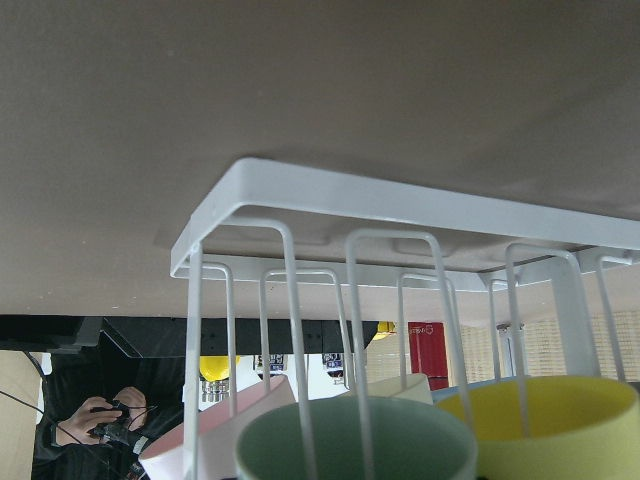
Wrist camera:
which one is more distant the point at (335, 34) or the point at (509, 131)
point at (509, 131)
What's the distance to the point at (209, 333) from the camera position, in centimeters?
59.0
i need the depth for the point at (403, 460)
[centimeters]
17.2
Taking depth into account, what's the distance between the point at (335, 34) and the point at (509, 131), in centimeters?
6.4
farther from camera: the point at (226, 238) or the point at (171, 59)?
point at (226, 238)
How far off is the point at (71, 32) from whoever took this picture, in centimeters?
8.4
